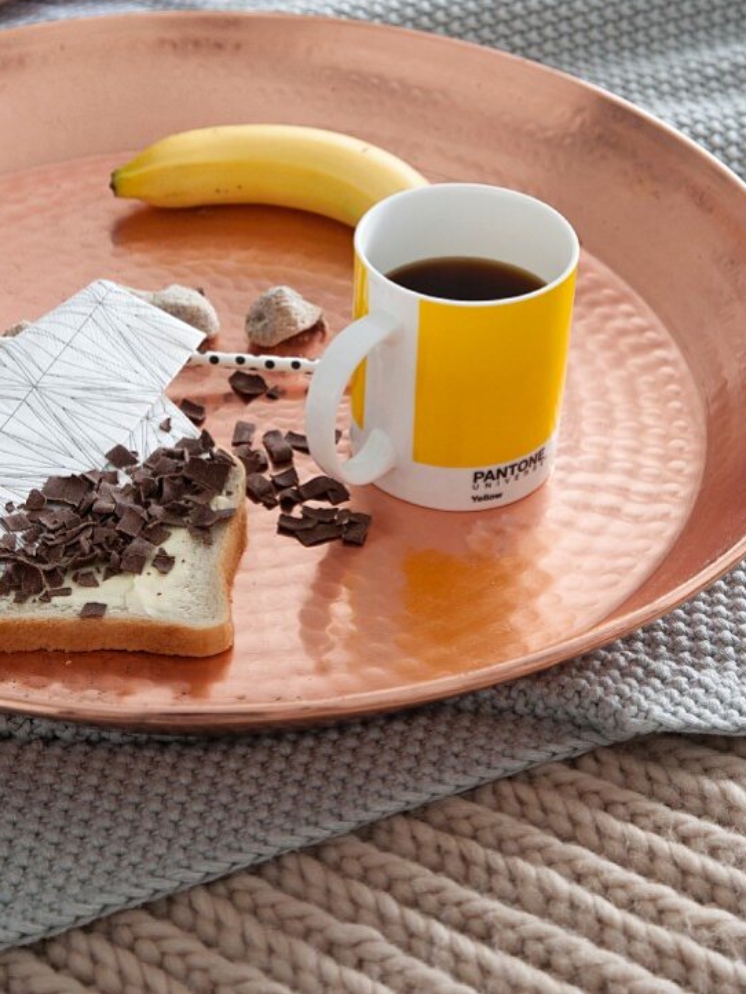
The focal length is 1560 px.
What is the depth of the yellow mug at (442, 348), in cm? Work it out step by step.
Edge pixels: (444, 184), (444, 511)
True size ≈ 16.7 cm
Size in the image = 511 - 184 = 327 px
Depth = focal length · true size / size in the image = 1560 · 16.7 / 327 = 79.7 cm
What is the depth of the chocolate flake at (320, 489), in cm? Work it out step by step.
Edge pixels: (297, 489), (349, 495)
True size ≈ 2.8 cm
Size in the image = √((349 - 297)² + (495 - 489)²) = 52 px
Depth = focal length · true size / size in the image = 1560 · 2.8 / 52 = 84.0 cm
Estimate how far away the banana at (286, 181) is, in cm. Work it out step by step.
Edge pixels: (133, 157), (420, 185)
True size ≈ 19.2 cm
Size in the image = √((420 - 133)² + (185 - 157)²) = 288 px
Depth = focal length · true size / size in the image = 1560 · 19.2 / 288 = 104.0 cm
